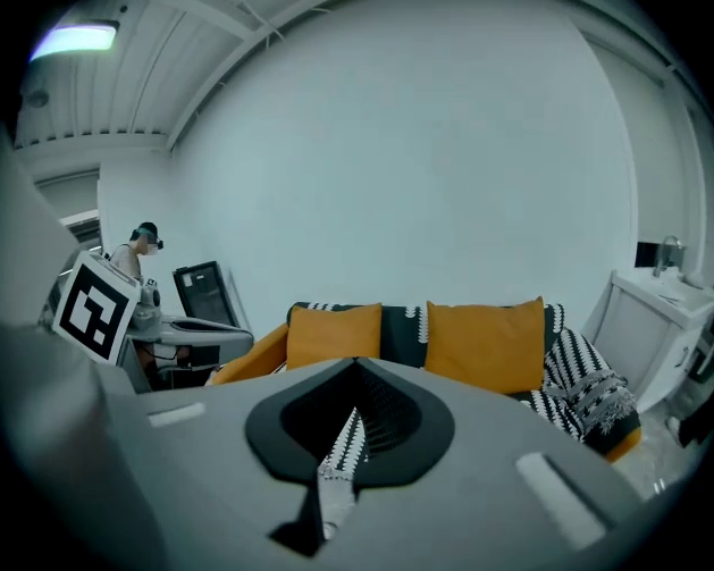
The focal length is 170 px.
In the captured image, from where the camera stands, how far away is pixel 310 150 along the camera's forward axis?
2.776ft

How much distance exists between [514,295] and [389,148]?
0.93 m

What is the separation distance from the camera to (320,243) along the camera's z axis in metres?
1.01

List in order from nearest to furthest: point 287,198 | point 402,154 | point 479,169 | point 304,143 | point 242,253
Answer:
point 479,169 → point 402,154 → point 304,143 → point 287,198 → point 242,253

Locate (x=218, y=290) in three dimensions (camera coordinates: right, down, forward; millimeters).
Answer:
(-1285, 48, 1354)

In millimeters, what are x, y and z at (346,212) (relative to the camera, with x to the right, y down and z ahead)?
(-56, -393, 887)

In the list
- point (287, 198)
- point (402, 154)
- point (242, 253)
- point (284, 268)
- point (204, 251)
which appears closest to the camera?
point (402, 154)

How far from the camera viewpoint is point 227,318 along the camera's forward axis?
1447mm

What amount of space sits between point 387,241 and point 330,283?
0.44 metres

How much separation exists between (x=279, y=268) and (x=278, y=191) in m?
0.55

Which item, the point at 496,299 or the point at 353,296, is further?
the point at 353,296

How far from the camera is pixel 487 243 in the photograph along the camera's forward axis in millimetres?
655

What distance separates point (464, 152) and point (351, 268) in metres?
0.81

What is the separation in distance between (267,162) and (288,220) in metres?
0.49

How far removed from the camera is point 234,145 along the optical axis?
3.523 ft

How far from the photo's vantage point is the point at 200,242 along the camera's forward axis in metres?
1.75

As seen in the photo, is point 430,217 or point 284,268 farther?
point 284,268

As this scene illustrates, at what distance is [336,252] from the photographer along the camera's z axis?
0.99m

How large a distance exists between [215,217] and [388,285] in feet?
6.18

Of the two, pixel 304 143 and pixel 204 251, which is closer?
pixel 304 143

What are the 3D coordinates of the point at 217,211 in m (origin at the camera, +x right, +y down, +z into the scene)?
(-1.429, -0.746, 1.395)

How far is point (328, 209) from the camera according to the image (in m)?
0.92

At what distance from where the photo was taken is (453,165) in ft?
1.99
